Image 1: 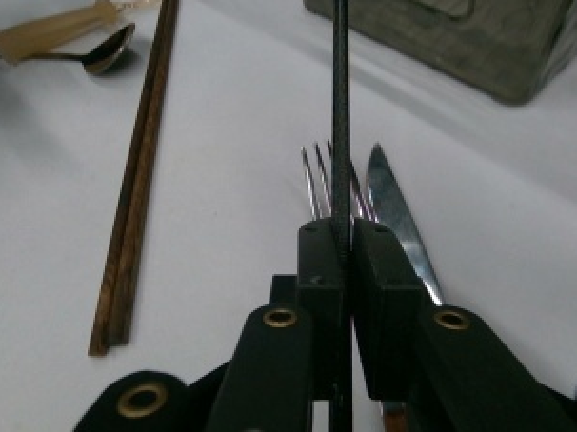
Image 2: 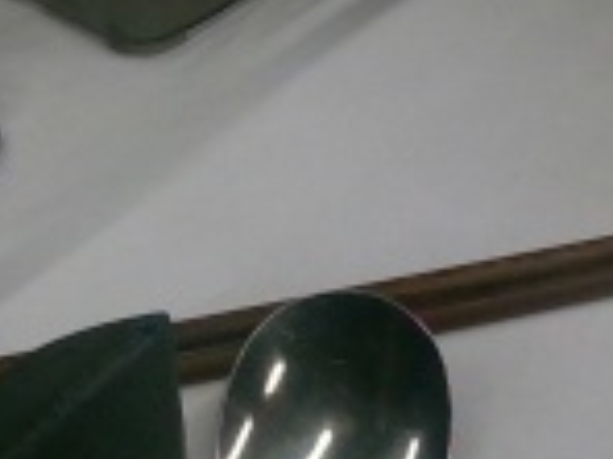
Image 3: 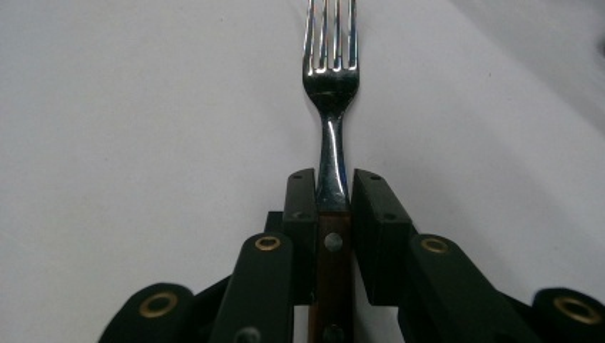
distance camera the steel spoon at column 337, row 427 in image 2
Approx. 6 inches.
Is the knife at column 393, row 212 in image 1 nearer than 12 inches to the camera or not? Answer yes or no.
Yes.
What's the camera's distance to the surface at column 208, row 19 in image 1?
Approx. 11 inches.
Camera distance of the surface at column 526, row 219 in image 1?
Approx. 6 inches.
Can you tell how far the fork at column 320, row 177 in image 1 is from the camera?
Approx. 7 inches.
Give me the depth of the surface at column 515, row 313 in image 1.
Approx. 6 inches.
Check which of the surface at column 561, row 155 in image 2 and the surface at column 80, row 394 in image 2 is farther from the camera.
The surface at column 561, row 155 in image 2.
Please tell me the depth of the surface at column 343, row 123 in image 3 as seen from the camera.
Approx. 5 inches.
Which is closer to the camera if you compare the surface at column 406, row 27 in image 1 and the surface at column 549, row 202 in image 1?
The surface at column 549, row 202 in image 1.
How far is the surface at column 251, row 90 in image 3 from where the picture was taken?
Approx. 5 inches.
